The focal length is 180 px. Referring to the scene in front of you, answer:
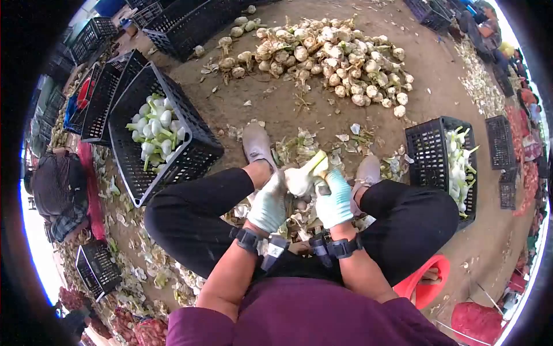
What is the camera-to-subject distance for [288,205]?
0.345 meters

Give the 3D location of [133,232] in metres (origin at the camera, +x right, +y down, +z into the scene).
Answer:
(-0.794, 0.269, 0.580)

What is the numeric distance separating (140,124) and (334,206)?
2.461 ft

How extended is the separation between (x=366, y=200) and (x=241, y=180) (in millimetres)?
361

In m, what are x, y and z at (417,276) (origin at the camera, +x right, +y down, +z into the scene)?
(0.461, 0.363, 0.458)

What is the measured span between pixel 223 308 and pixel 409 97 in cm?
107.6

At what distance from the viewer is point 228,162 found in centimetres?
60.7

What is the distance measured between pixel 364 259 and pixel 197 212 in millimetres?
346

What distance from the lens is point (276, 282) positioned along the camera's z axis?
28.8 centimetres

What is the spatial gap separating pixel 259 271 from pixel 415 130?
0.756 metres

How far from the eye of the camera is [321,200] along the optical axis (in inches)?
11.84

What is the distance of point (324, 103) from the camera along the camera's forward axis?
2.086 feet

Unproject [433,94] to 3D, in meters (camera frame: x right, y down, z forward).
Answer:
(0.837, -0.495, 0.714)

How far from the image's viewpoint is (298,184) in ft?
1.037

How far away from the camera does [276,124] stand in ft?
2.046

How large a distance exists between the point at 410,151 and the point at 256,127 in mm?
652

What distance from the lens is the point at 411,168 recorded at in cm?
66.2

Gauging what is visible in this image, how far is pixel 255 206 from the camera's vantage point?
1.015 ft
